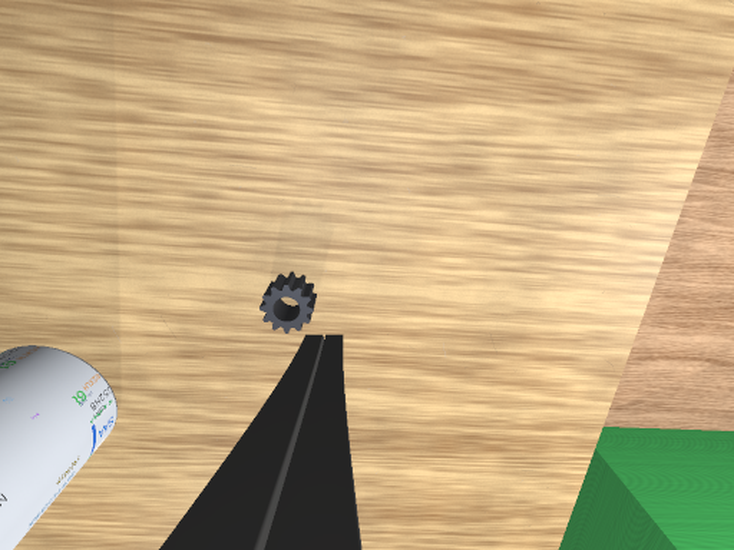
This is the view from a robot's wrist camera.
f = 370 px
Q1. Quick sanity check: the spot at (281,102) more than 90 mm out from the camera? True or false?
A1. True

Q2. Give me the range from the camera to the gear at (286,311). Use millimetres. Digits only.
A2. 195

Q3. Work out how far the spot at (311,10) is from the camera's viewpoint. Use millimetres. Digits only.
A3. 158

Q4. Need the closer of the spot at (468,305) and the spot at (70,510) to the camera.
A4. spot at (468,305)

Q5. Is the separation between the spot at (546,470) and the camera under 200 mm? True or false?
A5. False

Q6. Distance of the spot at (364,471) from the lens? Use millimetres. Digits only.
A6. 246

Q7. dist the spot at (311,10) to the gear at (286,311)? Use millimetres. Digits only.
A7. 140

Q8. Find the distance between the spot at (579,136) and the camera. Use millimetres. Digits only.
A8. 180

